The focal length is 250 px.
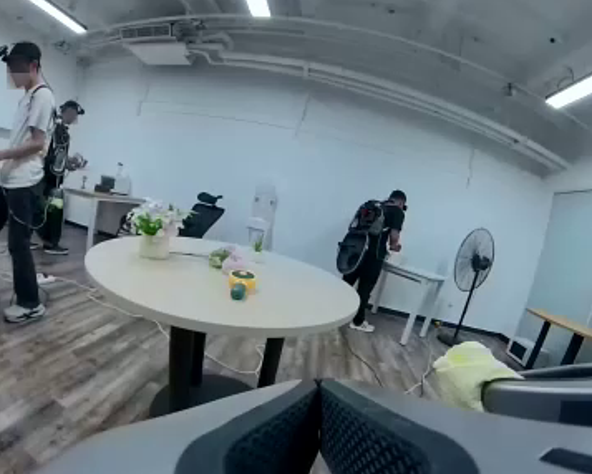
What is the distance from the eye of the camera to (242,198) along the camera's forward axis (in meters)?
3.587

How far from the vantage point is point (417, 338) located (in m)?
2.616

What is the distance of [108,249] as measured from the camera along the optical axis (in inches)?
31.19

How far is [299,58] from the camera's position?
2.943m

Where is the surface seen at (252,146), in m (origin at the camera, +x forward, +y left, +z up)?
(3.589, 0.631, 1.318)

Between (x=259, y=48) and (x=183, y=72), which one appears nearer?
(x=259, y=48)

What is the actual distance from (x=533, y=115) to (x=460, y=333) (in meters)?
3.514

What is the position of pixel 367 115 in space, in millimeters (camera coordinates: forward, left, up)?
(3433, -1013, 1797)

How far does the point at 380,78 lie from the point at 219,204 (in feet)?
9.009

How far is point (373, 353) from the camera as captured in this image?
81.22 inches

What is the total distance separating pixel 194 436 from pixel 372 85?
12.009 ft

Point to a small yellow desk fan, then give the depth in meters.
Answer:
[241, 280], 0.697 meters

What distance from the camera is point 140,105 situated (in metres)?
3.761

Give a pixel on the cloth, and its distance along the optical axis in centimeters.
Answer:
[473, 372], 13.6 centimeters

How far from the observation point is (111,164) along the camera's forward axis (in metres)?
3.804

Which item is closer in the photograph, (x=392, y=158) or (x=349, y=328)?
(x=349, y=328)

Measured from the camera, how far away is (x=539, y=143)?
8.918 ft

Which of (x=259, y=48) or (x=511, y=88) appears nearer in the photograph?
(x=511, y=88)

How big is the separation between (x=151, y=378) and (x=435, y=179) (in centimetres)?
392.0
